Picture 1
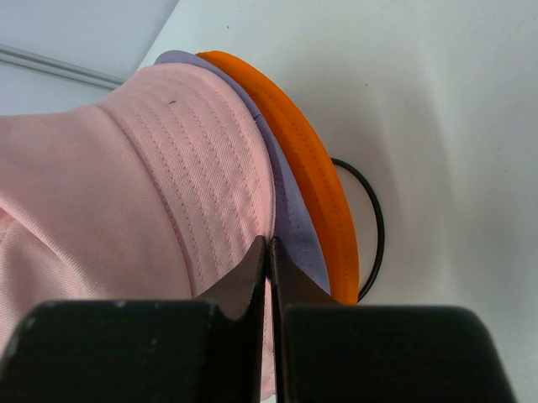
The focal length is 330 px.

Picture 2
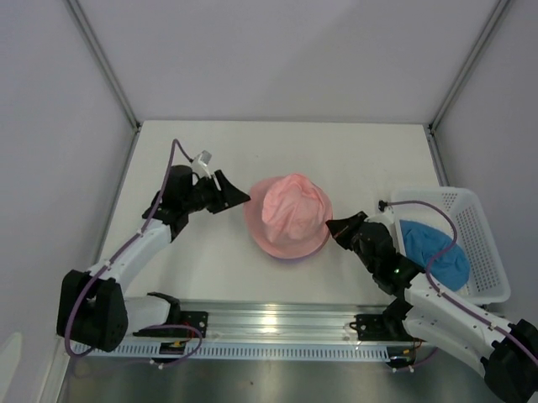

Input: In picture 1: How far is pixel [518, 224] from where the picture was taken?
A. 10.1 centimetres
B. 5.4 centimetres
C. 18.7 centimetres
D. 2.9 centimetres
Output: C.
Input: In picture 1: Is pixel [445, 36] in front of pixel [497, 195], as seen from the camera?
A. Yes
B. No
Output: B.
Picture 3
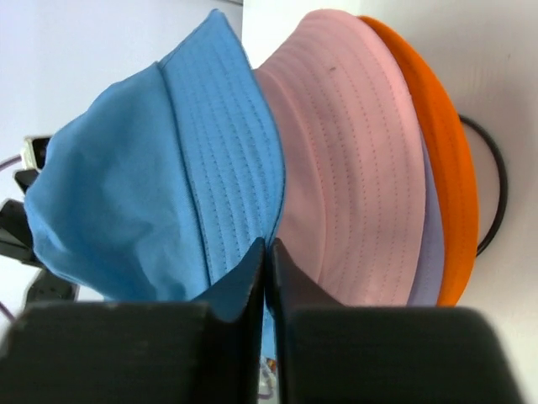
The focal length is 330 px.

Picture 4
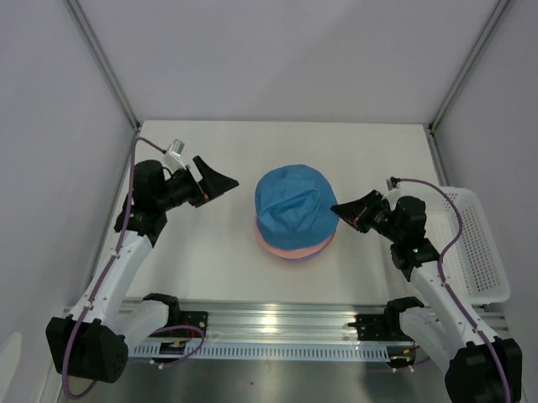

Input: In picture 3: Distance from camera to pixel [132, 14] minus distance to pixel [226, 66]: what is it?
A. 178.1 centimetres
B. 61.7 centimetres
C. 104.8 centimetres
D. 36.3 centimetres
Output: B.
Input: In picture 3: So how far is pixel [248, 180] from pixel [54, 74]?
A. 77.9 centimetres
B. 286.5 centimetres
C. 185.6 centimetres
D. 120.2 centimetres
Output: A.
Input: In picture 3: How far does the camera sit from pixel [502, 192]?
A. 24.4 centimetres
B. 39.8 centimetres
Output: A.
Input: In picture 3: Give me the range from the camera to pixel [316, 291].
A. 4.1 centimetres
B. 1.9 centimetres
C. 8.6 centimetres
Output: C.
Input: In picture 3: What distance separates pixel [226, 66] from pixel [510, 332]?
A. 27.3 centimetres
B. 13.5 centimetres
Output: A.
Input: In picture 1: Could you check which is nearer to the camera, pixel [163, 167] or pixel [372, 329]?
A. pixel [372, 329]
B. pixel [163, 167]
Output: A.
